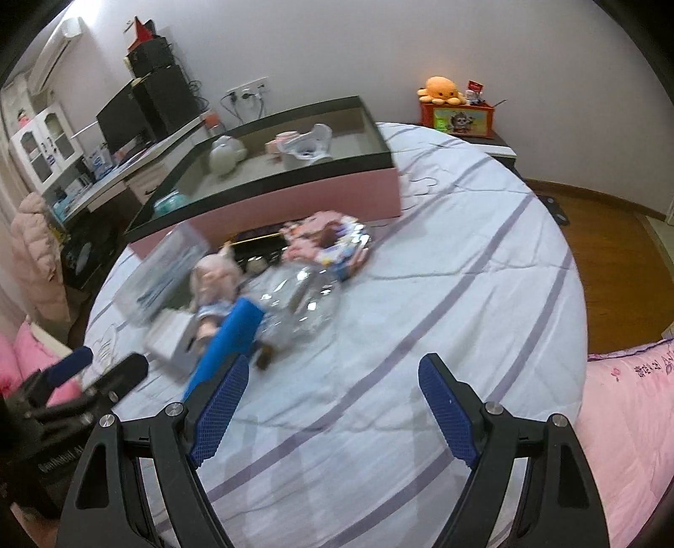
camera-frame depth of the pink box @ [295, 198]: 19.3 cm
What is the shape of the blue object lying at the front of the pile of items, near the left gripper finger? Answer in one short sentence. It is a long, straight bar.
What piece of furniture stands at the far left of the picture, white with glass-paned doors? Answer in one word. Cabinet
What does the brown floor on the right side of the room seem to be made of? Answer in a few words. Wood or wood-look planks
